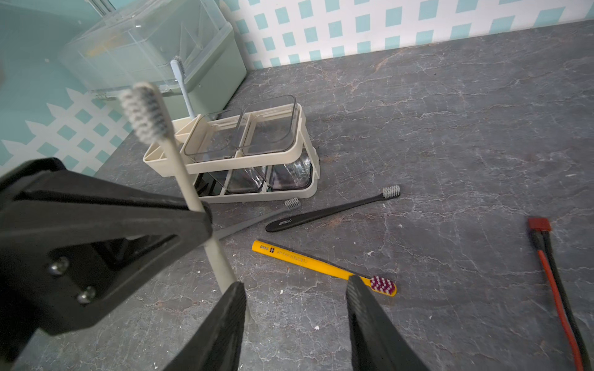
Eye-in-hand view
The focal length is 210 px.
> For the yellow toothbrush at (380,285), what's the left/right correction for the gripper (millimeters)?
Right 89 mm
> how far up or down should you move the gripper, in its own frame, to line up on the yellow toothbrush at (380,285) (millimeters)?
Down 97 mm
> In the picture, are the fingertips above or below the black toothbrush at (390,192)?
Below
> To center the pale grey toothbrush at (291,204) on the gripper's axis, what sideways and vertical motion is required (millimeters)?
Left 2 mm, then down 76 mm
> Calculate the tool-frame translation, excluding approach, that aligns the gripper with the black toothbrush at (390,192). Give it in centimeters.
Right 12.2 cm, then down 4.2 cm
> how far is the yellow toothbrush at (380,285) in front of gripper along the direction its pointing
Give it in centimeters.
8.3 cm
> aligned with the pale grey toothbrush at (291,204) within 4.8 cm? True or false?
False
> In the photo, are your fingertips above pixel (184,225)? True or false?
False
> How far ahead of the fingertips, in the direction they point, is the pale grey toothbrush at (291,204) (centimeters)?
19.2 cm
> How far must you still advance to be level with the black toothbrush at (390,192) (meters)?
0.164 m
